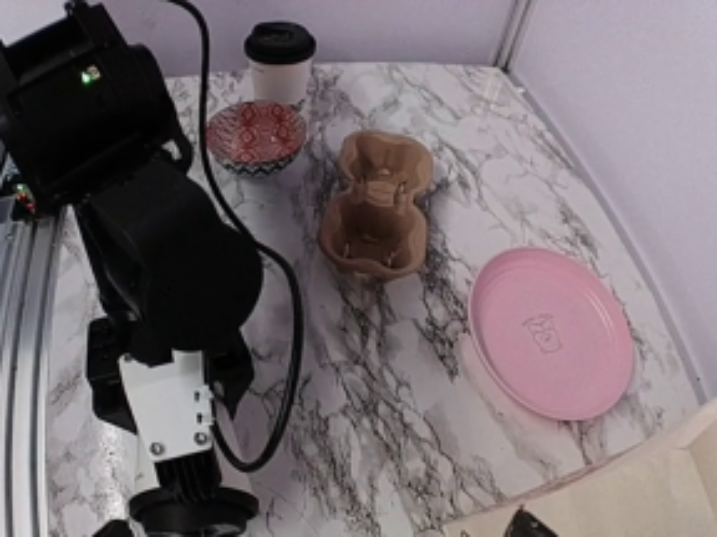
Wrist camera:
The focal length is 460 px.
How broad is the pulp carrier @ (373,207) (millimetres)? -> 91
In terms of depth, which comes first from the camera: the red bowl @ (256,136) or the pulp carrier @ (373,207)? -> pulp carrier
